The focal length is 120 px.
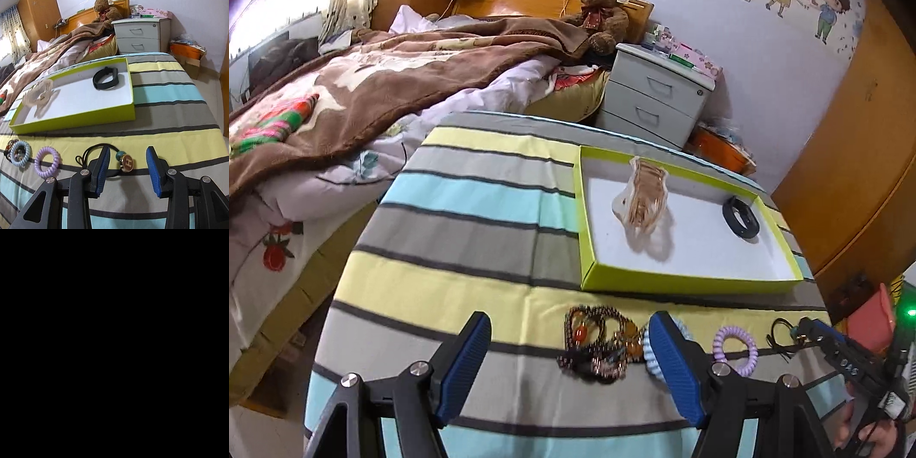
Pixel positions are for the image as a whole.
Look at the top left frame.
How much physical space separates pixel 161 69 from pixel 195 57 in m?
0.916

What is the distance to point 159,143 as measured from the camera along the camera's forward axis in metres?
0.133

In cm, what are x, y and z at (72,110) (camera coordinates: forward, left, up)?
(20.6, 7.6, 0.8)

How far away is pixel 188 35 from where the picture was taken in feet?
2.598

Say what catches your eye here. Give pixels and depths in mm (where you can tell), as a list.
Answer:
- green-rimmed white tray [74, 118]: 157 mm
- black band [107, 79]
- blue coil tie [20, 153]
- purple coil tie [47, 162]

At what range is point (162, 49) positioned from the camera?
79.8 cm

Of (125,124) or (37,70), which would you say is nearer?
(125,124)

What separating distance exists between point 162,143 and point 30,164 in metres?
0.211

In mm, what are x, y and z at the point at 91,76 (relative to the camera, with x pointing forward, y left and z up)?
(268, 56, 91)

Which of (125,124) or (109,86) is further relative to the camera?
(109,86)

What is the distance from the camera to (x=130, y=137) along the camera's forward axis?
0.485 ft

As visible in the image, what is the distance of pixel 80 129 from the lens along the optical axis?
17.5cm

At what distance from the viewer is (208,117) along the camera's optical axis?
136 millimetres

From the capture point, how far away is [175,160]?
11.4 centimetres

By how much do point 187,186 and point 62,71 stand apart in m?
0.424

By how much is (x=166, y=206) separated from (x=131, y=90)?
149mm

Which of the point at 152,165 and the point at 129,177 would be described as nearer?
the point at 152,165

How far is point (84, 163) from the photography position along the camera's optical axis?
13.8 centimetres
